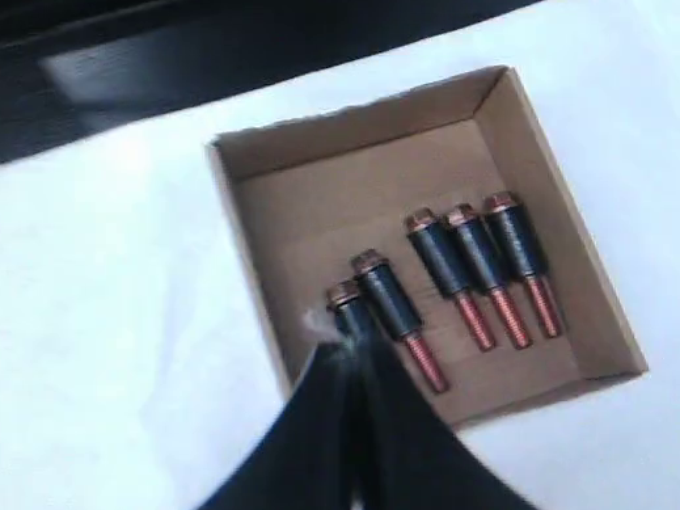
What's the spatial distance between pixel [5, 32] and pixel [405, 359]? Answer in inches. 9.8in
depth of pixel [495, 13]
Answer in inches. 13.5in
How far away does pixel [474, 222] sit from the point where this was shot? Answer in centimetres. 30.4cm
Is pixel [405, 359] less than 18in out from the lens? Yes
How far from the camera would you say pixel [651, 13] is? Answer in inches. 13.7in
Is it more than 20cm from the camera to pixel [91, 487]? Yes
